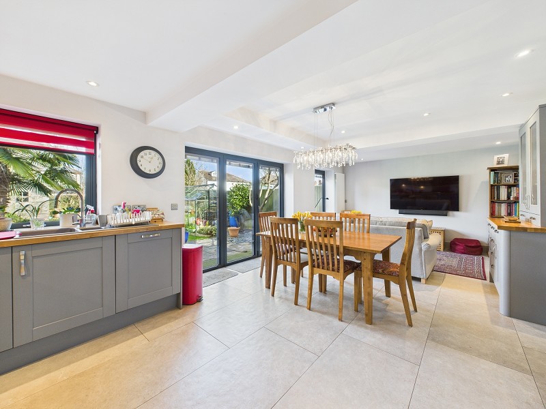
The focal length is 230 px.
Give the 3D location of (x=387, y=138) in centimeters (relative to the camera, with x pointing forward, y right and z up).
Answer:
(462, 232, 134)

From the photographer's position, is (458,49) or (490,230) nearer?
(458,49)

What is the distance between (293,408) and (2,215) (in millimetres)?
3047

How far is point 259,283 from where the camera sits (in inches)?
130

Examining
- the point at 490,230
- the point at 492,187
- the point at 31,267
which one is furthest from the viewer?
the point at 492,187

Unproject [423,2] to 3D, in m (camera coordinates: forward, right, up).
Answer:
(1.17, 0.78, 1.05)

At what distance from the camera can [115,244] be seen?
2.12m

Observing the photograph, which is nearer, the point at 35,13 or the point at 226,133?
the point at 35,13

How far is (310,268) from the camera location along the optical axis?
8.35ft

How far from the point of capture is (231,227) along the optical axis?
426 centimetres

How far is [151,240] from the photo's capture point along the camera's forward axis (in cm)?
236

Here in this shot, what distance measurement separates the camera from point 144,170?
2.88 meters

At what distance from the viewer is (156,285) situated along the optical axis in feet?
7.86

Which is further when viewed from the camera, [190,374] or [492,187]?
[492,187]

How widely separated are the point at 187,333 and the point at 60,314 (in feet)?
3.31

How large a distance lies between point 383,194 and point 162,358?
663 centimetres

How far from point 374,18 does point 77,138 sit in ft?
9.97

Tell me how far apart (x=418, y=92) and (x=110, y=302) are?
416 centimetres

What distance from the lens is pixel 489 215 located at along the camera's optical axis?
15.9 ft

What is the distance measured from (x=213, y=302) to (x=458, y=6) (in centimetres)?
318

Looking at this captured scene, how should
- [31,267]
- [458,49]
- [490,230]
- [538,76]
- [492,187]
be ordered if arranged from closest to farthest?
1. [31,267]
2. [458,49]
3. [538,76]
4. [490,230]
5. [492,187]

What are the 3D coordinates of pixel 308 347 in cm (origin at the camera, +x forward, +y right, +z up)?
(188, 30, -119)

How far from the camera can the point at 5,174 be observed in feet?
7.20
